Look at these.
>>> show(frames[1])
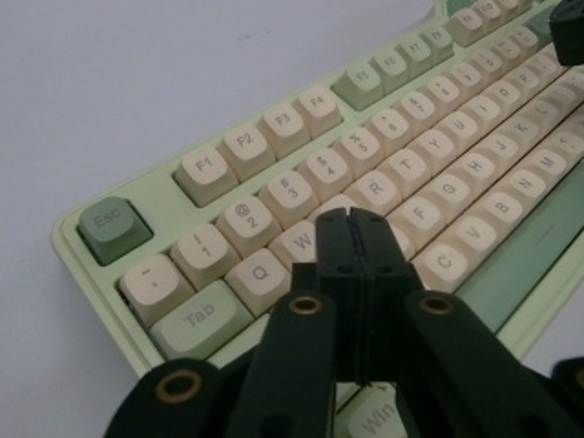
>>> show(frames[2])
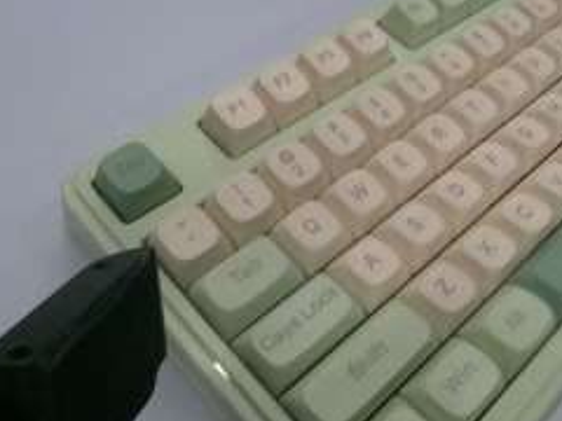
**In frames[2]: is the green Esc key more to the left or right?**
left

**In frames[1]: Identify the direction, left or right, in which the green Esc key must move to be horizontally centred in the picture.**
right

